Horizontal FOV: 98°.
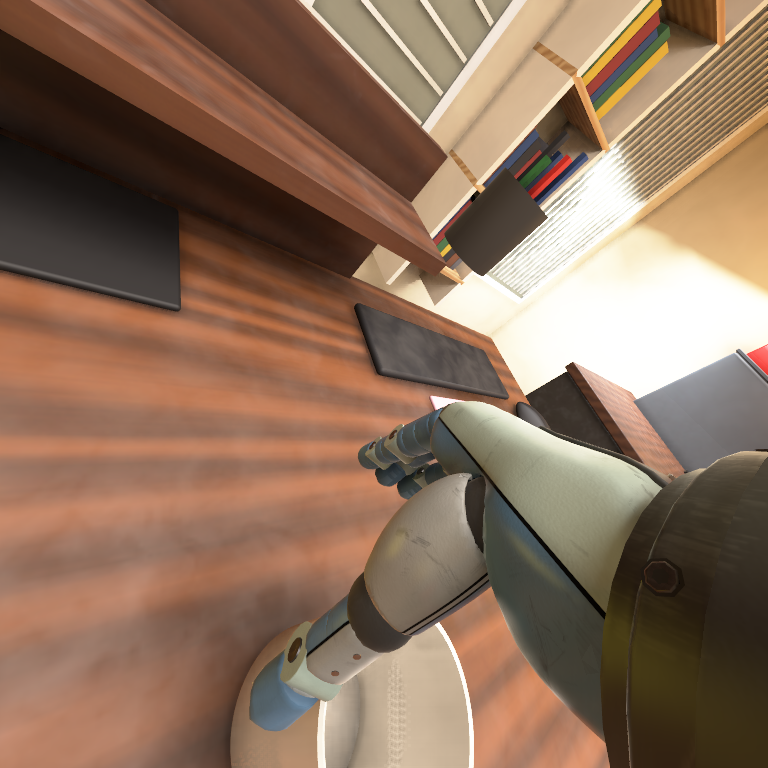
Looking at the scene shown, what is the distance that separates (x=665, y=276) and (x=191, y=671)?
3044 millimetres

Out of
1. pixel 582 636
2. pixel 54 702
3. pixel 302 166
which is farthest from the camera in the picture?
pixel 302 166

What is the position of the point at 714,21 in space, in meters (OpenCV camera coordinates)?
(1.185, -1.300, 1.187)

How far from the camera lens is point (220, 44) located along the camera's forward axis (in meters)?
0.28

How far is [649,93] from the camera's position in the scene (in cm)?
138.2

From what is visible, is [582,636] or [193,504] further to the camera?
[193,504]

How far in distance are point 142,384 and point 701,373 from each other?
2410mm

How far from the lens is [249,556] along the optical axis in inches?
8.99

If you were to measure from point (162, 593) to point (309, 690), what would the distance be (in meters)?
0.15

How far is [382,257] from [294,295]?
4.985 ft

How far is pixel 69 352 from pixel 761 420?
2456 mm

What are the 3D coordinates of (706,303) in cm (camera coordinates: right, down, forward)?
(204.6, -51.1, 210.0)

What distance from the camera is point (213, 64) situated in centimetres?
27.1

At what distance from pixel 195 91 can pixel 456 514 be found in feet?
1.01

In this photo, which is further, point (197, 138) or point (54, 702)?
point (197, 138)

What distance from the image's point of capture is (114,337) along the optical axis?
250 mm

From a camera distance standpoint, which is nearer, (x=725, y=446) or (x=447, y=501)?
(x=447, y=501)

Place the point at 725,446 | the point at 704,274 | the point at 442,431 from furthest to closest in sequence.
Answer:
the point at 704,274 > the point at 725,446 > the point at 442,431

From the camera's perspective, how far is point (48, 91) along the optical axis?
27.6 cm

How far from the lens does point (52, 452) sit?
7.55 inches

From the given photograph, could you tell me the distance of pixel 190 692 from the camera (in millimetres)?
175

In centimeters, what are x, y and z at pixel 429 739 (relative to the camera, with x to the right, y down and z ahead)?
(2.4, 18.7, 17.4)

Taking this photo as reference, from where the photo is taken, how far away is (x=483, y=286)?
2.51 m
